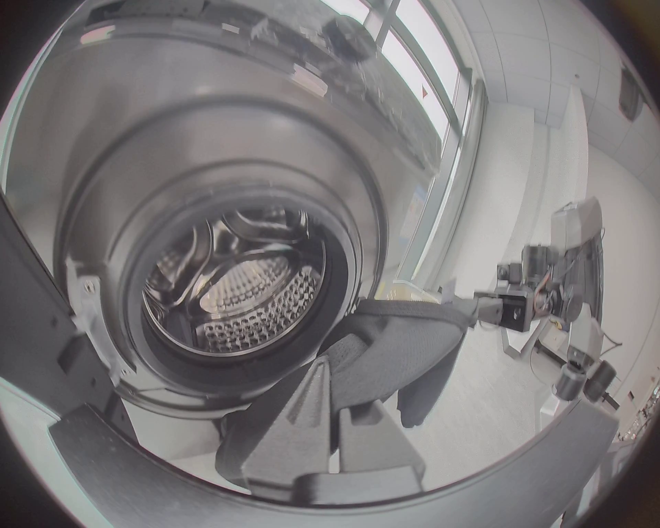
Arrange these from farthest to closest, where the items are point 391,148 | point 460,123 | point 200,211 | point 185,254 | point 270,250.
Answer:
point 460,123, point 270,250, point 185,254, point 391,148, point 200,211

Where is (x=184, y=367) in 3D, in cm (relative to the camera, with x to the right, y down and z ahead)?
(-21.2, 15.1, 19.0)

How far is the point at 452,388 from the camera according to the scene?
2.309ft

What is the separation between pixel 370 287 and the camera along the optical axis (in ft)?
1.15

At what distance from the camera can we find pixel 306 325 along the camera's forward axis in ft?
1.18

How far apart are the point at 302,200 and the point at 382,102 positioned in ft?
0.49

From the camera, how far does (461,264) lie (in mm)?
1849

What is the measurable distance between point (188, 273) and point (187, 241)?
0.274ft

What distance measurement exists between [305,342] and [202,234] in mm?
331

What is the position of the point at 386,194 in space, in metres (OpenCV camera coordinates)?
(0.082, -0.102, 0.245)

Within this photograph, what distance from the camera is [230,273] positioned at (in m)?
0.45

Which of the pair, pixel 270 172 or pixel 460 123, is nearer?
pixel 270 172

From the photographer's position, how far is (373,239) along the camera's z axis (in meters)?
0.28

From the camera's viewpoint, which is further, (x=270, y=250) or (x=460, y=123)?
(x=460, y=123)

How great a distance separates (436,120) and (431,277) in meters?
1.72

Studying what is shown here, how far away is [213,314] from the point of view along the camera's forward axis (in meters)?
0.45

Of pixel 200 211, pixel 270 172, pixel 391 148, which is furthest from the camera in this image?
pixel 391 148

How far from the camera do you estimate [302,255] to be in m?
0.58

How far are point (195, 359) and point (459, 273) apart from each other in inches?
95.74

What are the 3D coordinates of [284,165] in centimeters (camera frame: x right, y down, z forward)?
(-4.3, -9.2, 15.1)

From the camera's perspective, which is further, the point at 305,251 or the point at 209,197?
the point at 305,251

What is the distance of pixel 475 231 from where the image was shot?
5.562ft

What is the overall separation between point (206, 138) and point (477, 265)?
2.44 m
